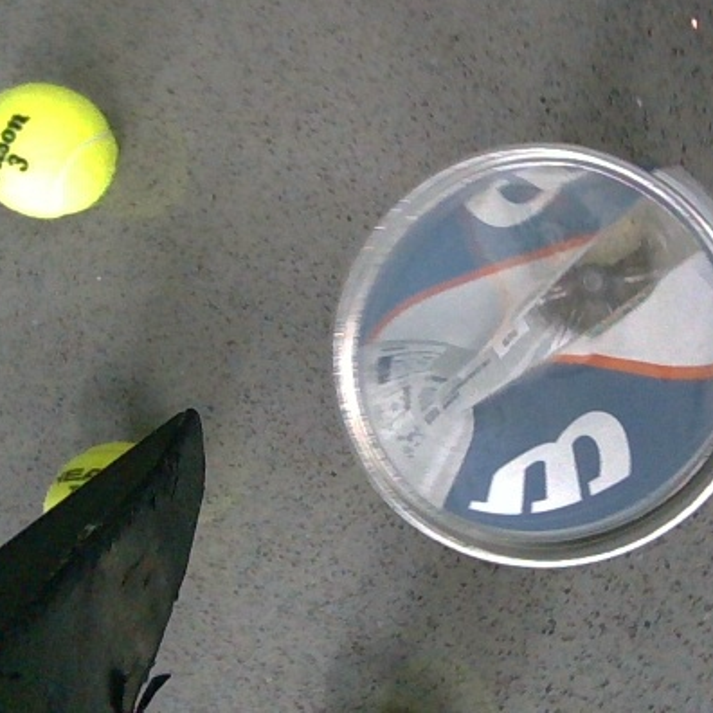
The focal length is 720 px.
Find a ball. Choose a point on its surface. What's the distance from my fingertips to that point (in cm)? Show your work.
Where the fingertips would meet: pixel (485, 443), depth ≈ 10.2 cm
Ball: pixel (45, 153), depth ≈ 34.8 cm
Ahead = object depth − fingertip depth = 34.8 − 10.2 = 24.6 cm
Right of the fingertips ≈ -19.2 cm
Down from the fingertips ≈ -8.9 cm
Total distance = √(ahead² + right² + down²) = √(24.6² + (-19.2)² + (-8.9)²) = 32.5 cm
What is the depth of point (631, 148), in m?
0.317
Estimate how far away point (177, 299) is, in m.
0.394
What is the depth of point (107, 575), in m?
0.074
